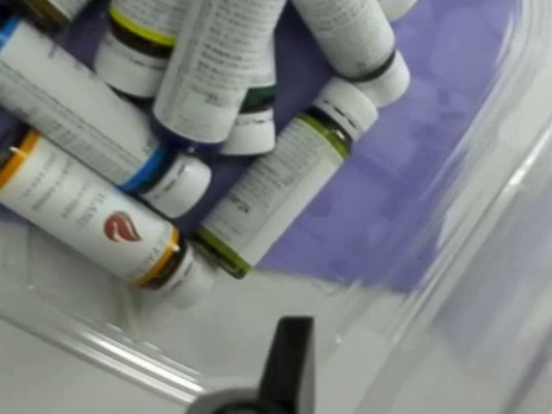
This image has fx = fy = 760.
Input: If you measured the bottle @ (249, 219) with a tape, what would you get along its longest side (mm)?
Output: Taking its longest dimension, the bottle @ (249, 219) measures about 77 mm.
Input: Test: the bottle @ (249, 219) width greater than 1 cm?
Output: yep
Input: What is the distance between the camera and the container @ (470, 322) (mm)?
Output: The camera sees the container @ (470, 322) at a depth of 353 mm.
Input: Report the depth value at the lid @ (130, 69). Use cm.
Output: From where the picture was taken, the lid @ (130, 69) is about 22.6 cm away.
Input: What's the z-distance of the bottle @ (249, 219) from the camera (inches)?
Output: From the lens, the bottle @ (249, 219) is about 10.2 in away.
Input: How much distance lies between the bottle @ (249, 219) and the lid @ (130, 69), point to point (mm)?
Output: Measured point to point, the bottle @ (249, 219) and the lid @ (130, 69) are 62 mm apart.
